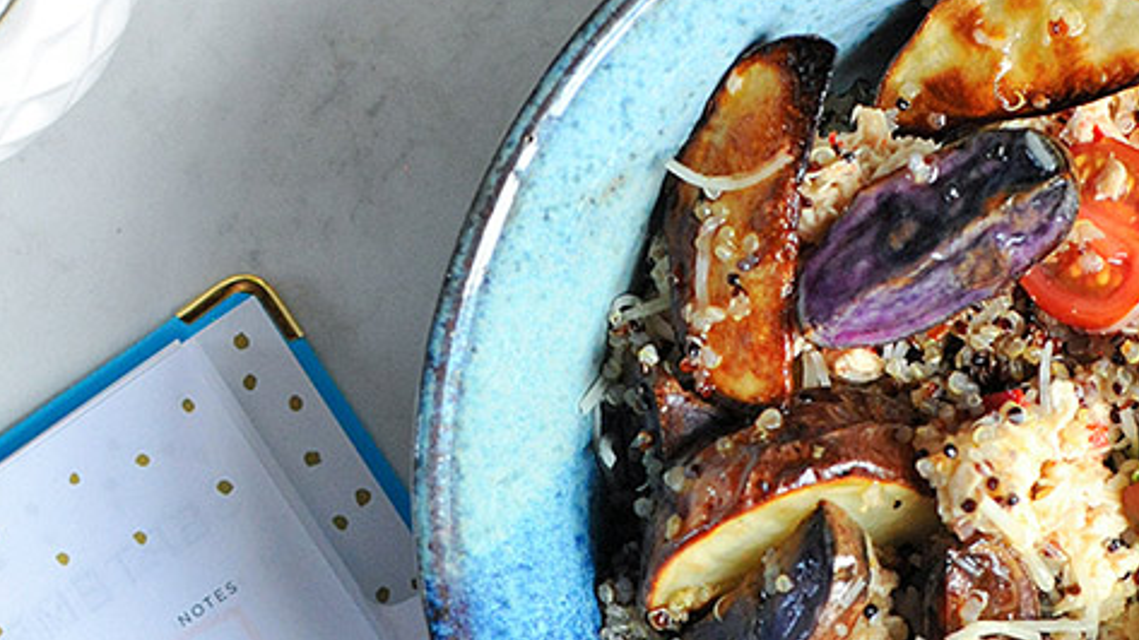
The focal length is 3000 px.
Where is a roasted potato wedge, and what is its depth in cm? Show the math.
Location: (745, 222)
Opposite edges: (718, 398), (771, 39)
Apparent size = √((771 − 718)² + (398 − 39)²) = 363 px
Real size ≈ 5.2 cm
Depth = focal length × real size / apparent size = 3000 × 5.2 / 363 = 43.0 cm
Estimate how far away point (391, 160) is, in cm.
48.5
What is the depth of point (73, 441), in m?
0.482
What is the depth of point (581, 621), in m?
0.440
